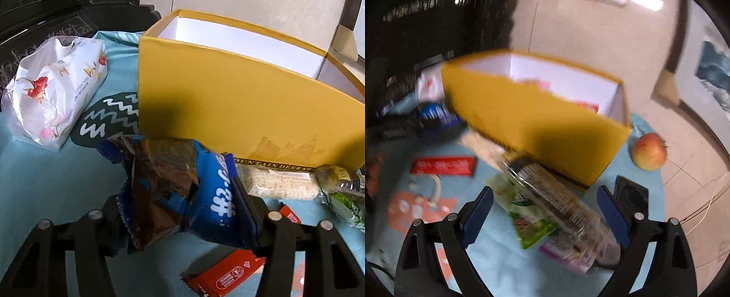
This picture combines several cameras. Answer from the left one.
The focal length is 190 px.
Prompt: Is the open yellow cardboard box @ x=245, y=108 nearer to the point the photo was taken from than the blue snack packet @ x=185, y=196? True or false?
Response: False.

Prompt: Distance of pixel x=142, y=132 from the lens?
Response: ~177 mm.

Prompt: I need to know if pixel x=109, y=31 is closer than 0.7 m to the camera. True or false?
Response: True.

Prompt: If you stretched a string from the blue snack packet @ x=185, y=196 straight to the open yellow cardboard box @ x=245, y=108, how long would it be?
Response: ~89 mm.

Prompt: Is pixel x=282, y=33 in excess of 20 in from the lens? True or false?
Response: False.

